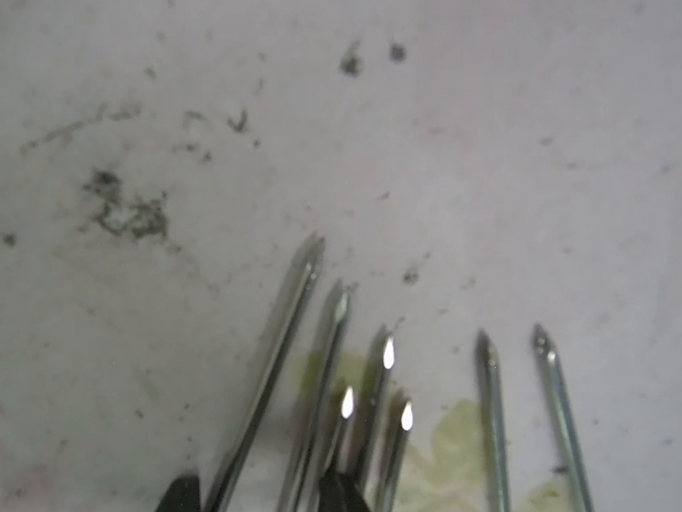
the surface at (162,87) camera distance: 6.0 cm
the surface at (138,37) depth from viewpoint: 5.6 cm
line length the surface at (17,431) to the surface at (317,40): 8.4 cm
the surface at (17,431) z-depth: 7.7 cm
depth to the surface at (475,184): 7.7 cm
